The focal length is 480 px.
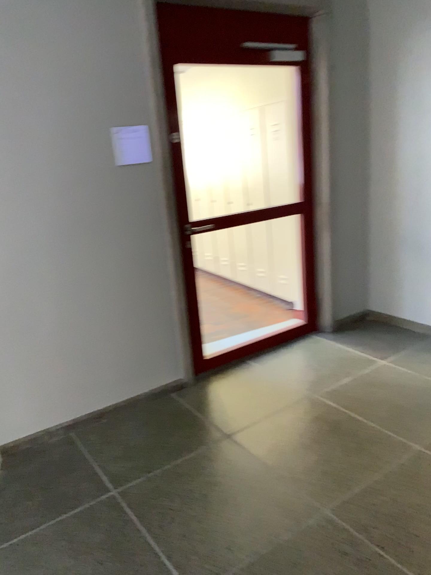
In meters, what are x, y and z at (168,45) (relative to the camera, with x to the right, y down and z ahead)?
(-0.28, -1.44, 2.90)

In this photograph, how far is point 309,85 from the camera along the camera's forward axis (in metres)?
3.53

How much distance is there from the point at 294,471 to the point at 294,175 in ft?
7.56

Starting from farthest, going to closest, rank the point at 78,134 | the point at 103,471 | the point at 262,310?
1. the point at 262,310
2. the point at 78,134
3. the point at 103,471

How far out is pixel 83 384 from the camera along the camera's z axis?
9.41ft

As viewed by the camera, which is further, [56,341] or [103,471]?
[56,341]

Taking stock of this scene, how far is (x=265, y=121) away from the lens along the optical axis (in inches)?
172

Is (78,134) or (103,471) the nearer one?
(103,471)

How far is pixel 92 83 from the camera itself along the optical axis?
2.59m

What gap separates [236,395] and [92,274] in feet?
3.90

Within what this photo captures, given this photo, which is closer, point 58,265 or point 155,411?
point 58,265

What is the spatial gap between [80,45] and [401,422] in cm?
267

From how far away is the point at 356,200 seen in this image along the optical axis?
12.7 ft

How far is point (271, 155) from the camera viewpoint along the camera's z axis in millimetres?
4441

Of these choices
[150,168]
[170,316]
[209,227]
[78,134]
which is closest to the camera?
[78,134]

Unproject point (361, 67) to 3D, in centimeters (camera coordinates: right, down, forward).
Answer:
(108, -157, 351)

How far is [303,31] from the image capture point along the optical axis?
11.4ft

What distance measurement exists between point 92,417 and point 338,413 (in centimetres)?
147

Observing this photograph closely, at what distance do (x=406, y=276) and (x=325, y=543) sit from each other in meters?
2.47

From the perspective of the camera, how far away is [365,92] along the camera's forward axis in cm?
365

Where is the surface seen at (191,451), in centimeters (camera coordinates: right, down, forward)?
(-13, 91, 255)

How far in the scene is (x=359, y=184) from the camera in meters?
3.84

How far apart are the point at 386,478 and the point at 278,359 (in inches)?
55.8
